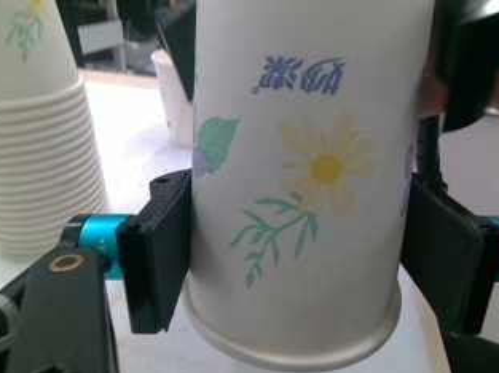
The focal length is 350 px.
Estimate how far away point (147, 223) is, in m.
0.074
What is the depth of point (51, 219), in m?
0.195
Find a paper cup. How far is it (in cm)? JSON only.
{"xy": [308, 98], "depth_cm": 6.8}
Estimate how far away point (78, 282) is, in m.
0.061
